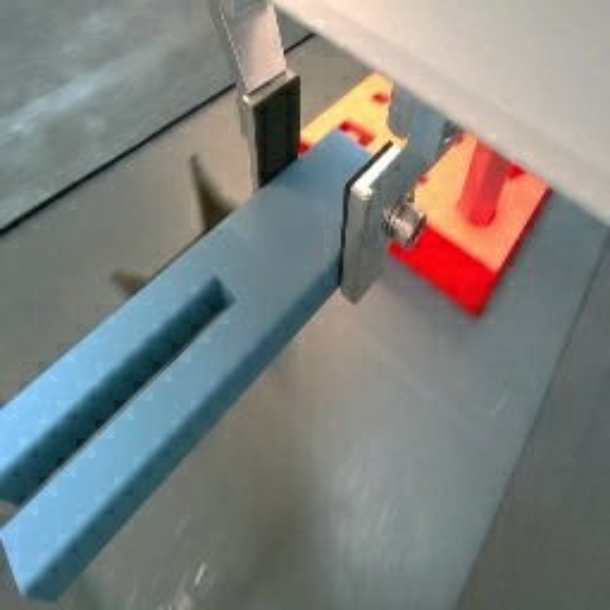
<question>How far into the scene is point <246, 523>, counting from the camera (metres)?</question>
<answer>0.263 metres</answer>
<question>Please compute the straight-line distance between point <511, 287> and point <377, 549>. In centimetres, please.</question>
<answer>23.7 centimetres</answer>
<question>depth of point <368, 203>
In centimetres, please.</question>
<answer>11.0 centimetres</answer>
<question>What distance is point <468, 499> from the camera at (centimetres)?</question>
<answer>26.8 centimetres</answer>
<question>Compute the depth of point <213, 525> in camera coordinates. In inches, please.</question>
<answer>10.3 inches</answer>
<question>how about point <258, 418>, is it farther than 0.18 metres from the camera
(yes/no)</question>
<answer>yes</answer>
